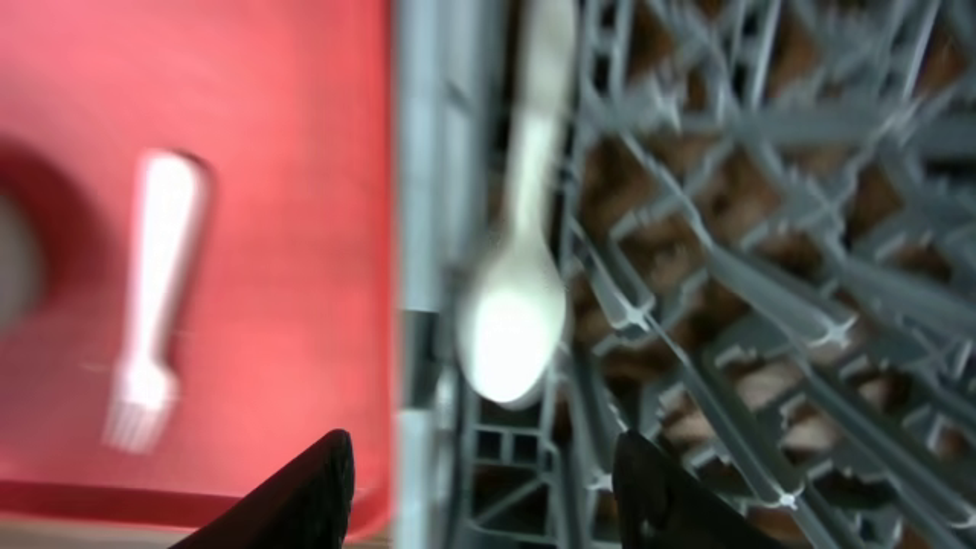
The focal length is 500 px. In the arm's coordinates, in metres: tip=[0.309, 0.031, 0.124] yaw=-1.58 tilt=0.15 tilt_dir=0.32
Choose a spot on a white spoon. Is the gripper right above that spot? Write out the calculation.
White spoon: at (519, 290)
Going straight down, the gripper lands at: (495, 318)
Error right in the picture ≈ 0.007 m
Error up in the picture ≈ 0.008 m
Picture right, in the arm's axes = (cos(yaw), sin(yaw)) = (cos(-1.58), sin(-1.58)) = (-0.009, -1.000)
Picture up, in the arm's axes = (-sin(yaw), cos(yaw)) = (1.000, -0.009)
Move = error right × picture right + error up × picture up = 0.007 × (-0.009, -1.000) + 0.008 × (1.000, -0.009) = (0.008, -0.007) m
Goal = tip + move = (0.309, 0.031) + (0.008, -0.007) = (0.317, 0.024) m
Length of the move = √(0.008² + (-0.007)²) = 0.011 m
Lined up (within 0.02 m)? 0.011 < 0.02, so yes
